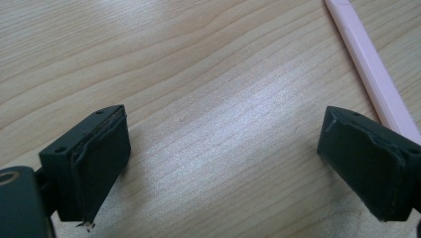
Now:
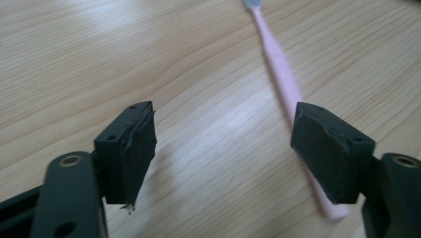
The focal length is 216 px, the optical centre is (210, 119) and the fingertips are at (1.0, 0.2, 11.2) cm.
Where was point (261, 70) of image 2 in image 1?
[322, 21]
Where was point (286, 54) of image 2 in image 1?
[354, 3]
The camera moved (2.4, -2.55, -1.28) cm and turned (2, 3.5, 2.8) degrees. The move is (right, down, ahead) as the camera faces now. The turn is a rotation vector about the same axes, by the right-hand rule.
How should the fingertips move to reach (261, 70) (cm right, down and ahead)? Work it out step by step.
Match in image 1: (322, 21)
Lens distortion: small
Corrected for the turn = (322, 21) rotated by (-2, -3.5, -2.8) degrees = (300, 28)
Parallax in y = 28 - 70 = -42 px
Pixels from centre = 28 - 119 = -91 px
Depth = (focal length × move down - pixels from centre × move ahead) / parallax = (216 × (-2.55) - (-91) × (-1.28)) / (-42) = (-550.8 - 116.48) / (-42) = -667.28 / (-42) = 15.9 cm
Right of the camera = (x - centre x) × depth / focal length = (261 - 210) × 15.9 / 216 = 3.8 cm
Down from the camera = (y - centre y) × depth / focal length = (70 - 119) × 15.9 / 216 = -3.6 cm
Offset = (right, down, depth) - fingertips = (3.8, -3.6, 15.9) - (1.0, 0.2, 11.2) = (2.8, -3.8, 4.7) cm
Would the fingertips close on that exact spot? no
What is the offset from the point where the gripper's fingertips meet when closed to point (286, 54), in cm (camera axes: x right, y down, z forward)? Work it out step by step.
Match in image 1: (354, 3)
Lens distortion: small
Corrected for the turn = (354, 3) rotated by (-2, -3.5, -2.8) degrees = (328, 10)
Parallax in y = 10 - 54 = -44 px
Pixels from centre = 10 - 119 = -109 px
Depth = (focal length × move down - pixels from centre × move ahead) / parallax = (216 × (-2.55) - (-109) × (-1.28)) / (-44) = (-550.8 - 139.52) / (-44) = -690.32 / (-44) = 15.7 cm
Right of the camera = (x - centre x) × depth / focal length = (286 - 210) × 15.7 / 216 = 5.5 cm
Down from the camera = (y - centre y) × depth / focal length = (54 - 119) × 15.7 / 216 = -4.7 cm
Offset = (right, down, depth) - fingertips = (5.5, -4.7, 15.7) - (1.0, 0.2, 11.2) = (4.5, -4.9, 4.5) cm
Would the fingertips close on that exact spot? no
